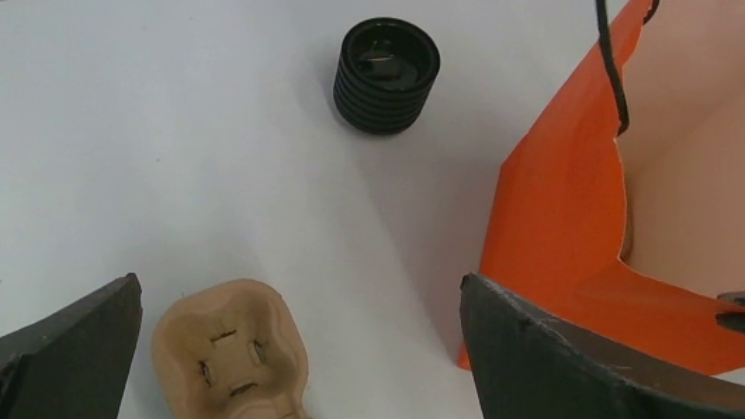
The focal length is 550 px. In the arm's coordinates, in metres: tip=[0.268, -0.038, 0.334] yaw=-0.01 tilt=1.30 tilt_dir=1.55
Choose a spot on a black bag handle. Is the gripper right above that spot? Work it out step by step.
Black bag handle: at (613, 73)
Spot straight below the gripper: (289, 396)
Offset right in the image ≈ 0.169 m
Offset up in the image ≈ 0.143 m
Image right, in the arm's axes = (cos(yaw), sin(yaw)) = (cos(-0.01), sin(-0.01)) = (1.000, -0.010)
Image up, in the arm's axes = (-sin(yaw), cos(yaw)) = (0.010, 1.000)
Move = offset right * image right + offset up * image up = 0.169 * (1.000, -0.010) + 0.143 * (0.010, 1.000) = (0.170, 0.141) m
New position = tip + move = (0.268, -0.038) + (0.170, 0.141) = (0.438, 0.103) m
Distance to move = sqrt(0.170^2 + 0.141^2) = 0.221 m
Lined up (within 0.02 m)? 0.221 >= 0.02, so no
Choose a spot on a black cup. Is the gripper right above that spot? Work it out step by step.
Black cup: at (388, 66)
Spot straight below the gripper: (289, 396)
Offset right in the image ≈ 0.090 m
Offset up in the image ≈ 0.294 m
Image right, in the arm's axes = (cos(yaw), sin(yaw)) = (cos(-0.01), sin(-0.01)) = (1.000, -0.010)
Image up, in the arm's axes = (-sin(yaw), cos(yaw)) = (0.010, 1.000)
Move = offset right * image right + offset up * image up = 0.090 * (1.000, -0.010) + 0.294 * (0.010, 1.000) = (0.093, 0.293) m
New position = tip + move = (0.268, -0.038) + (0.093, 0.293) = (0.361, 0.255) m
Distance to move = sqrt(0.093^2 + 0.293^2) = 0.307 m
Lined up (within 0.02 m)? 0.307 >= 0.02, so no
